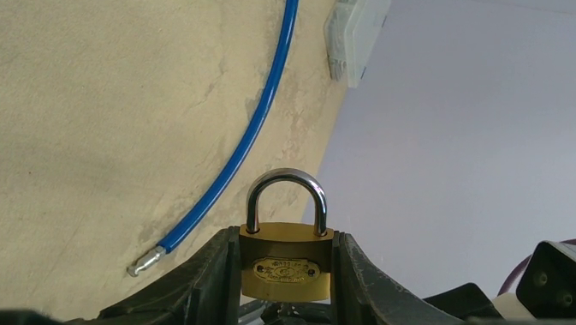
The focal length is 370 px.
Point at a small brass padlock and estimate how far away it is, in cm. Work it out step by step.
Pixel: (285, 249)
Edge pixels: (286, 168), (286, 301)
Apparent size = 301 - 168 = 133 px
Real size ~ 4.8 cm
Distance from the camera = focal length * real size / apparent size = 370 * 4.8 / 133 = 13.4 cm
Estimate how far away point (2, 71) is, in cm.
16.2
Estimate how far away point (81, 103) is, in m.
0.203
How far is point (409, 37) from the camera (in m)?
0.788
